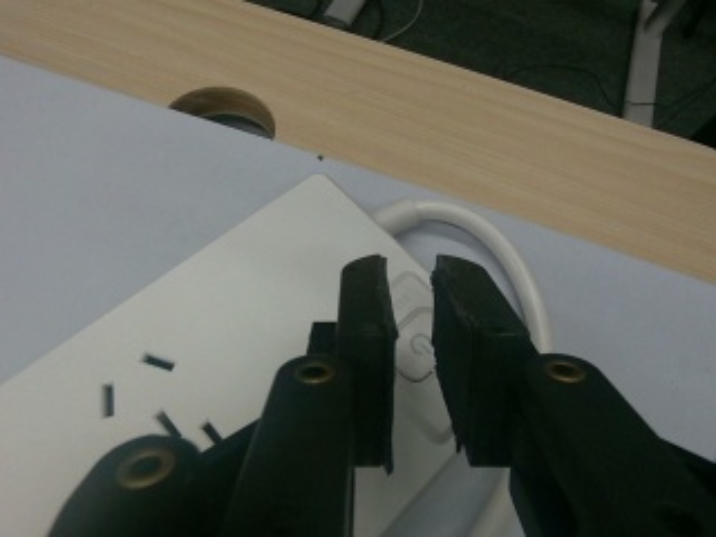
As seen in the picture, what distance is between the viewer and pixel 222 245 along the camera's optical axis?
135 mm

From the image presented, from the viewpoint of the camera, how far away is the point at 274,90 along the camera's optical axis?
0.228 metres

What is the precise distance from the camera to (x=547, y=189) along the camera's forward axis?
0.218 meters

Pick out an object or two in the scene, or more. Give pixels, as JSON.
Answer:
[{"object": "white cable", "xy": [475, 229]}]

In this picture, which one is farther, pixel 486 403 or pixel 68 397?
pixel 68 397

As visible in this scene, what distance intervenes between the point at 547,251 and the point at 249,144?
0.379 ft

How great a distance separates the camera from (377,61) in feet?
0.794

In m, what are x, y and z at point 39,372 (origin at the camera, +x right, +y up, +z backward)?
(-0.075, -0.025, -0.116)

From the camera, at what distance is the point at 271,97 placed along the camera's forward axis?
0.740 ft

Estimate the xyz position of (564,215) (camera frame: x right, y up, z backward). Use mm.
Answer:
(91, 23, -213)

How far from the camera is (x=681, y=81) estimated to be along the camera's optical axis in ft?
3.655

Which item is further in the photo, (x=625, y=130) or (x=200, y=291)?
(x=625, y=130)

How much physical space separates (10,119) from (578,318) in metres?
0.213

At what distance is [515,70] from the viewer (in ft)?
3.606

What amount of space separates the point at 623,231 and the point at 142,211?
0.641ft

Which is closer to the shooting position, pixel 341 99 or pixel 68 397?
pixel 68 397

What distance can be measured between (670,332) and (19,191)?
22.6 centimetres

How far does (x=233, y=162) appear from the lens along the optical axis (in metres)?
0.178
